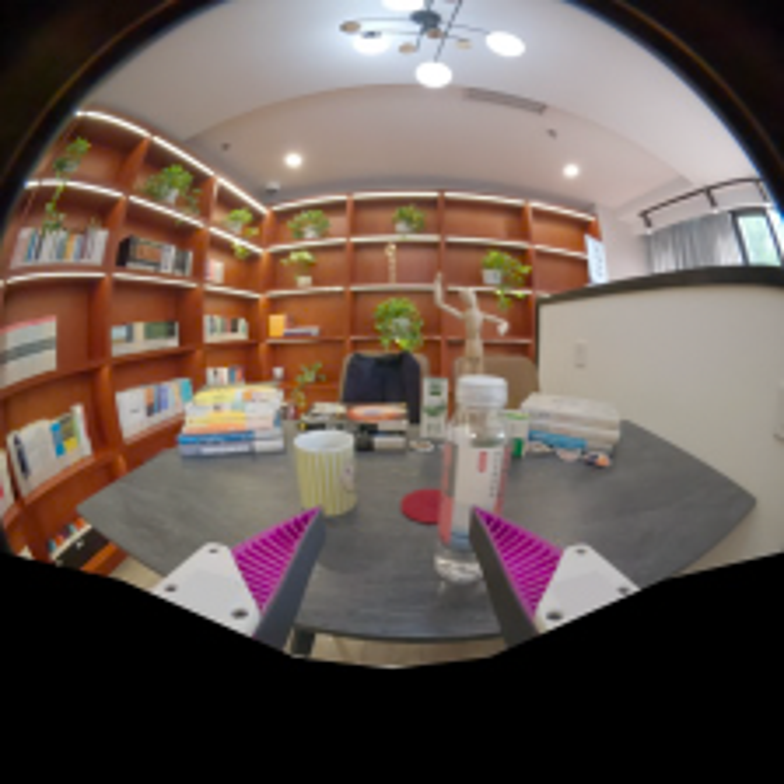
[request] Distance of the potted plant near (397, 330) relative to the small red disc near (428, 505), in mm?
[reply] 2186 mm
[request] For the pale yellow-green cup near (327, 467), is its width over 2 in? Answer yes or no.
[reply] yes
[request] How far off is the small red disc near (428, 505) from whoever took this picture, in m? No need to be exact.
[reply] 0.39 m
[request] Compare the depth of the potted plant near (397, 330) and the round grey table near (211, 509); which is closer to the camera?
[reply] the round grey table
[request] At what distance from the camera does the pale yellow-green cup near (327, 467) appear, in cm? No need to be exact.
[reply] 35 cm
